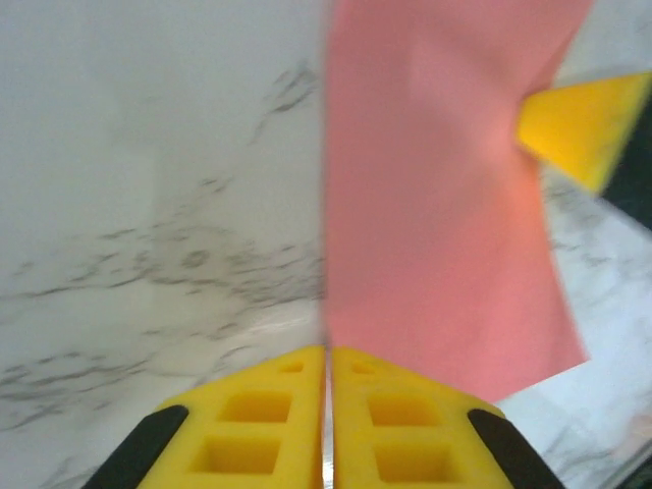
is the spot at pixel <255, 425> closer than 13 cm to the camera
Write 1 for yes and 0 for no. 1
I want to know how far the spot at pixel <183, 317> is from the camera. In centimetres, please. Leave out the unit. 9.1
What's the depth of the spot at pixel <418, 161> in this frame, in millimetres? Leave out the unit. 118
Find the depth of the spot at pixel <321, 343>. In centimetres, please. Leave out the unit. 11.6
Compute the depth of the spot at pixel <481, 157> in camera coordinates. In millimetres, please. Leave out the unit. 133
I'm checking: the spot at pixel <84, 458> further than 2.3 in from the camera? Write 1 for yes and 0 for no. 1
